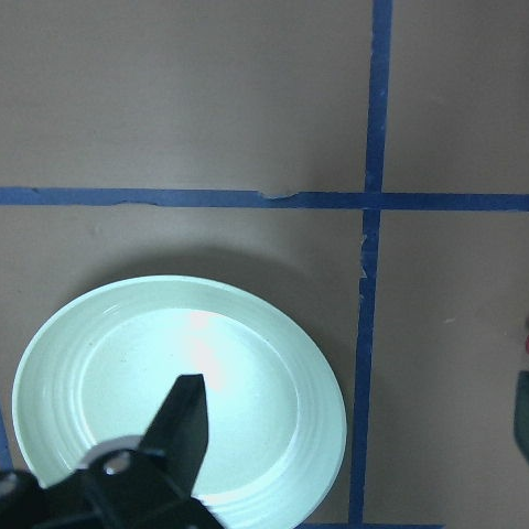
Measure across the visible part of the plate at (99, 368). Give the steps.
Actual size ≈ 18.8 cm
Opposite edges: (22, 358), (345, 433)
Size in the image = √((345 - 22)² + (433 - 358)²) = 332 px
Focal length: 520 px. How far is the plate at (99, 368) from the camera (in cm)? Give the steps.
Distance from the camera = focal length · actual size / size in the image = 520 · 18.8 / 332 = 29.4 cm
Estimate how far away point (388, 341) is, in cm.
31.4
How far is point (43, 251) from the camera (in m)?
0.295
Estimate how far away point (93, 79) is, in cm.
26.5
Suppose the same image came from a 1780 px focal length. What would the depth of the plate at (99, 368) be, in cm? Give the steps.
Distance from the camera = focal length · actual size / size in the image = 1780 · 18.8 / 332 = 100.8 cm
